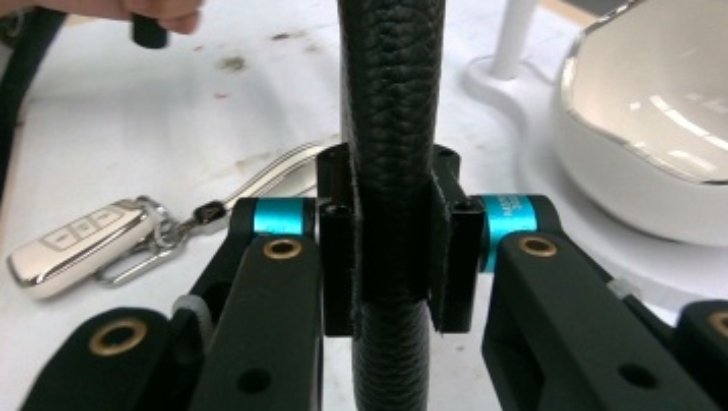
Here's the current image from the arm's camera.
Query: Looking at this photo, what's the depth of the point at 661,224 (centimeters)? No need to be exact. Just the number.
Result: 20
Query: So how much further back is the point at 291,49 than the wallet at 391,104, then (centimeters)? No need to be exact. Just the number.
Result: 32
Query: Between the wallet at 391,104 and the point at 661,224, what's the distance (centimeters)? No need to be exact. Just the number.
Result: 17
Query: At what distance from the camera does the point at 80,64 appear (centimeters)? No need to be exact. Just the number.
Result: 40
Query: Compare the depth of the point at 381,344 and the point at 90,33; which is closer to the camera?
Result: point at 381,344
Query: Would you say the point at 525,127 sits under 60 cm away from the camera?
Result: Yep.
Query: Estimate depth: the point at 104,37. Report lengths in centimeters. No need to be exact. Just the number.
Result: 44
